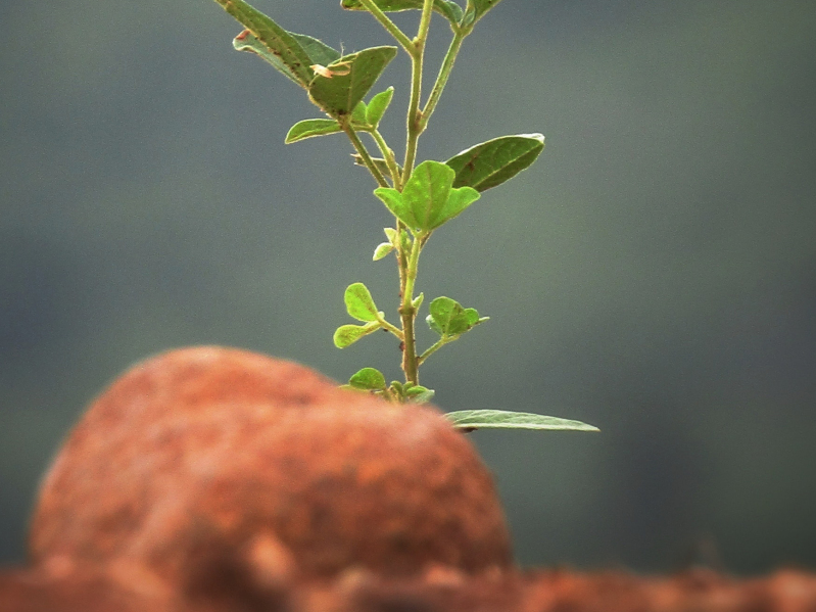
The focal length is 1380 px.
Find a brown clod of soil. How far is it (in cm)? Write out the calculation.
Position in the image: (261, 479)
Opposite edges: (49, 467), (498, 500)
Span in pixels = √((498 - 49)² + (500 - 467)²) = 450 px
True span ≈ 9.9 cm
Depth = focal length × true span / span in pixels = 1380 × 9.9 / 450 = 30.4 cm
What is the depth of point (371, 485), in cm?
29.6
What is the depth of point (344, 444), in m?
0.301
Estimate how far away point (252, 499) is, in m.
0.286
